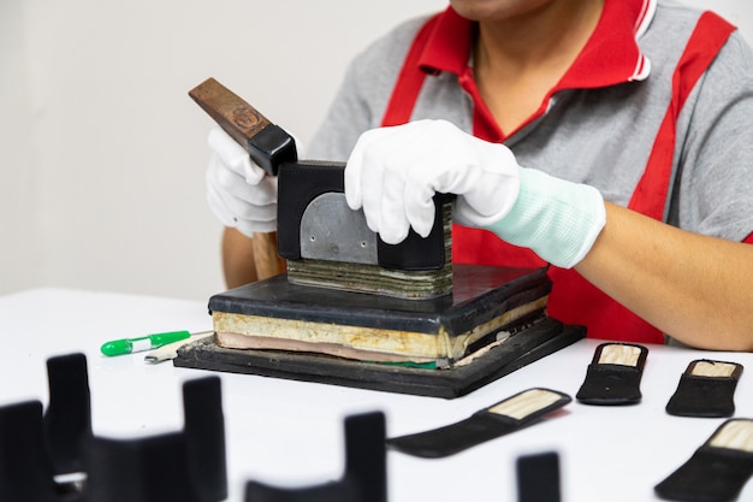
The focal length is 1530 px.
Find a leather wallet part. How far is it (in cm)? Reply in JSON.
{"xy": [481, 425], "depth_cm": 101.3}
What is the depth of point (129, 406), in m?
1.094
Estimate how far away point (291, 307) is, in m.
1.138
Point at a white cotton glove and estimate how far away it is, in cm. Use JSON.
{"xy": [478, 188], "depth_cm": 114.3}
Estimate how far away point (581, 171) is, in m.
1.441
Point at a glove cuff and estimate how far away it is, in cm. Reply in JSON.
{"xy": [553, 218], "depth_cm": 118.4}
